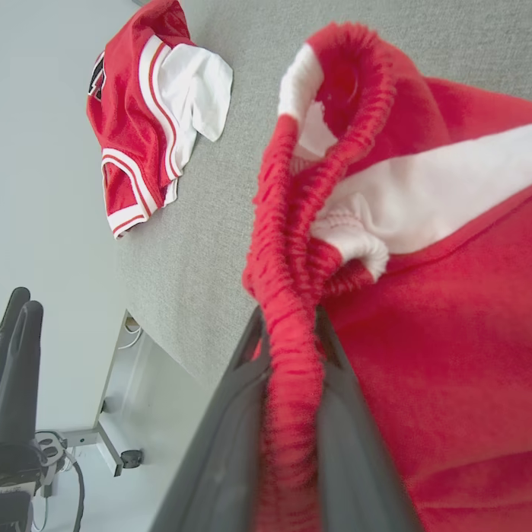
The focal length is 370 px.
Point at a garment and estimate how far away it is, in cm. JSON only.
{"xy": [158, 101], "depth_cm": 32.6}
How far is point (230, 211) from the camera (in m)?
0.293
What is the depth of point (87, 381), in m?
0.955
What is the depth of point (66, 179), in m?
0.836
